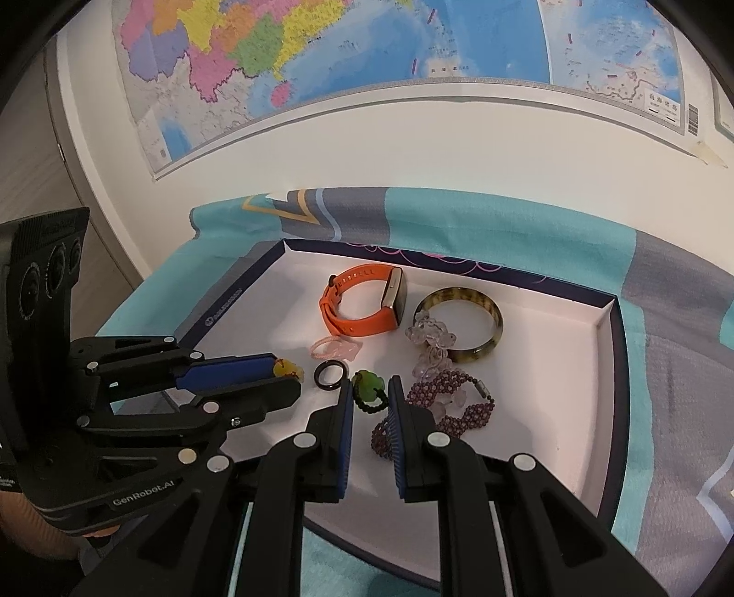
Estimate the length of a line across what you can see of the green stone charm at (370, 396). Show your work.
Real size: about 2.1 cm
Edge pixels: (364, 369), (374, 413)
Apparent size = sqrt((374 - 364)^2 + (413 - 369)^2) = 45 px
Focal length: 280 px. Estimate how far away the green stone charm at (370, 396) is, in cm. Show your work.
Distance = focal length * real size / apparent size = 280 * 2.1 / 45 = 13.1 cm
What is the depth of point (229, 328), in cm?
22.7
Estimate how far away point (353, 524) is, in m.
0.12
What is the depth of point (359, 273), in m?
0.23
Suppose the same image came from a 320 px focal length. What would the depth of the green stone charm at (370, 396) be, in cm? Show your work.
Distance = focal length * real size / apparent size = 320 * 2.1 / 45 = 14.9 cm
